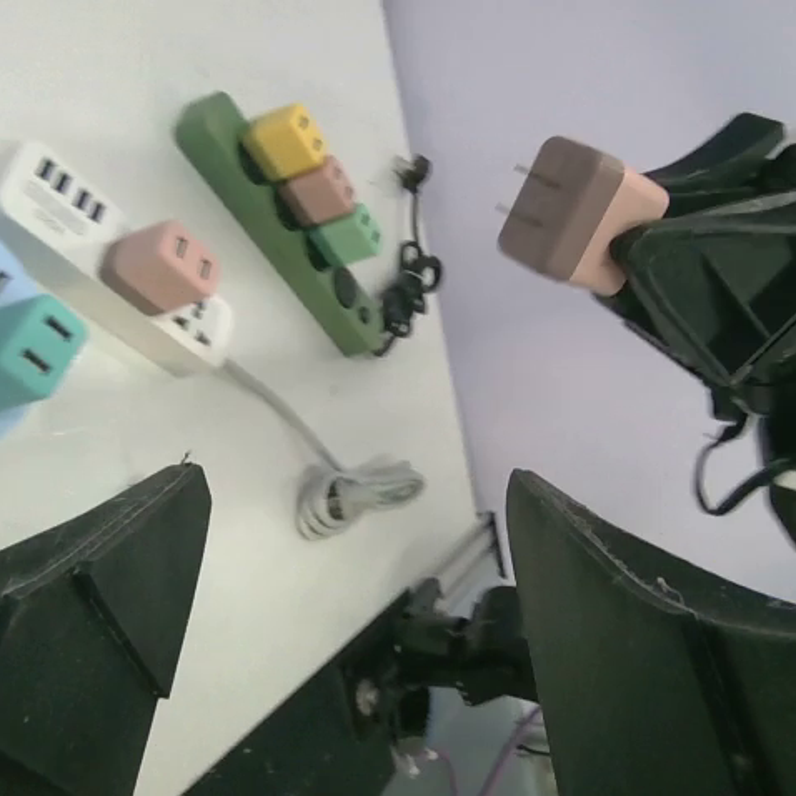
How much approach distance remains between the fingertips and the white power strip seen at (39, 203)?
A. 7.3 inches
B. 15.4 inches
A. 7.3 inches
How much approach distance remains between the fingertips and the teal plug seen at (12, 358)?
A. 3.2 inches
B. 6.7 inches
C. 9.7 inches
D. 4.6 inches
A. 3.2 inches
What left-right shift would put the TCP in line with the white power strip seen at (39, 203)?
A. right: 6.2 inches
B. left: 6.2 inches
B. left: 6.2 inches
